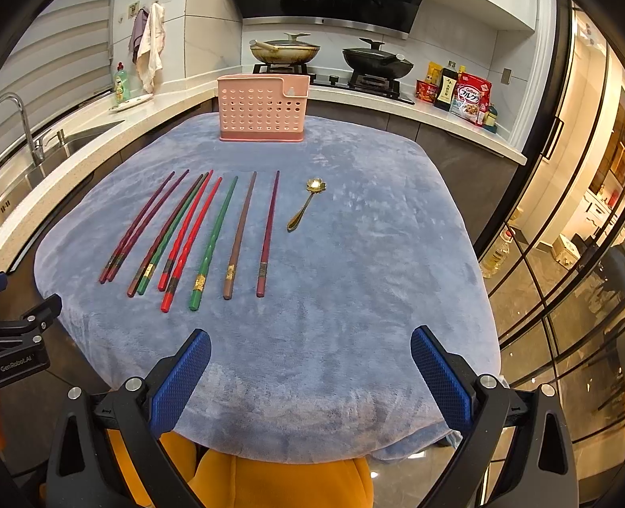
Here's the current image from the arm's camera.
How far does the camera sit from the spot at (x=141, y=389)? Tell me briefly. In this image, the depth of the spot at (x=141, y=389) is roughly 6.0cm.
Give the range difference of the spot at (x=281, y=286) relative to the spot at (x=148, y=360). Tell me briefly. Relative to the spot at (x=148, y=360), the spot at (x=281, y=286) is further back by 7.5cm.
So how far is the spot at (x=281, y=286) from the spot at (x=510, y=376)? Tell me briefly. The spot at (x=281, y=286) and the spot at (x=510, y=376) are 145.1cm apart.
How far is the spot at (x=498, y=372) away from the spot at (x=195, y=80)? Tell me briefly. As the crow flies, the spot at (x=498, y=372) to the spot at (x=195, y=80) is 127.5cm.
Between the spot at (x=148, y=360) and the spot at (x=141, y=389), how far is it? Tell me briefly. The real-world distance between the spot at (x=141, y=389) and the spot at (x=148, y=360) is approximately 15.2cm.
In this picture, how far from the camera is the spot at (x=484, y=214)? Tell me briefly. Measured from the camera, the spot at (x=484, y=214) is 97.3cm away.
